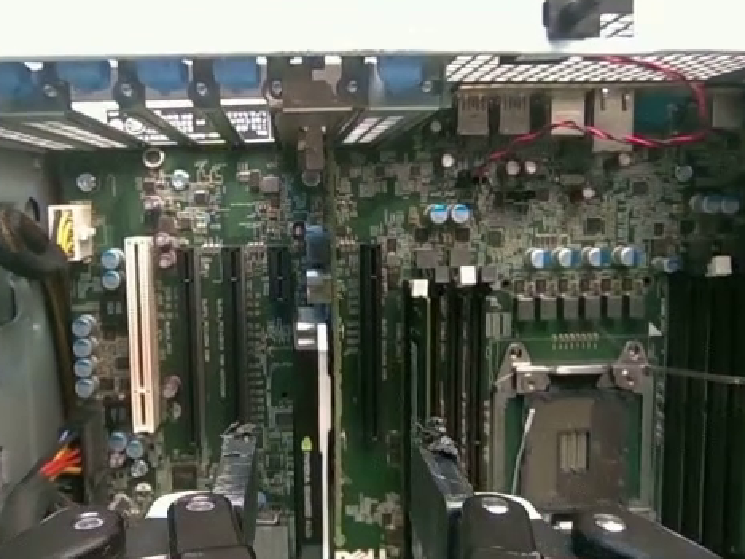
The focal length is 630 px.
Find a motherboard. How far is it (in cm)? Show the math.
Position in the image: (468, 281)
Opposite edges: (100, 407), (735, 312)
Apparent size = √((735 - 100)² + (407 - 312)²) = 642 px
Actual size ≈ 29.6 cm
Distance = focal length · actual size / apparent size = 630 · 29.6 / 642 = 29.0 cm
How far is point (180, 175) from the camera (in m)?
0.278
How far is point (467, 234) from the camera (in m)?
0.284
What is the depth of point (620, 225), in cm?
28.6
